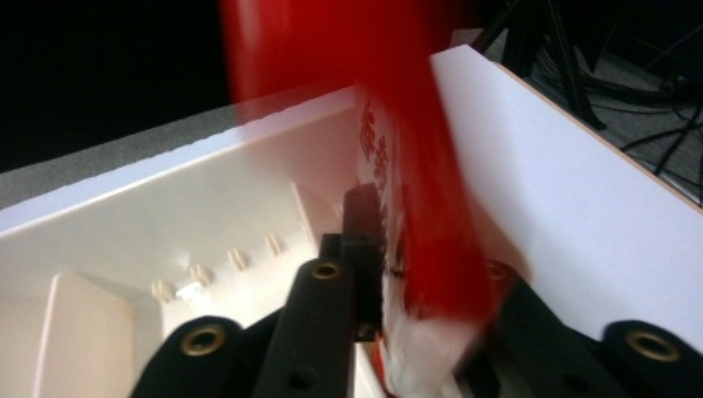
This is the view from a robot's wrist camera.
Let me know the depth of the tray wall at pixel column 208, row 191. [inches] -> 7.7 inches.
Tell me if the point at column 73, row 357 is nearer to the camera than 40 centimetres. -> Yes.
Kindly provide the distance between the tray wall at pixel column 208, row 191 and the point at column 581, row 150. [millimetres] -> 269 millimetres.
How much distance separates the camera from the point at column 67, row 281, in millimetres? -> 188 millimetres.
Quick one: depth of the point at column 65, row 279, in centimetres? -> 18.7 centimetres.
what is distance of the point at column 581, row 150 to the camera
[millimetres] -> 276 millimetres.
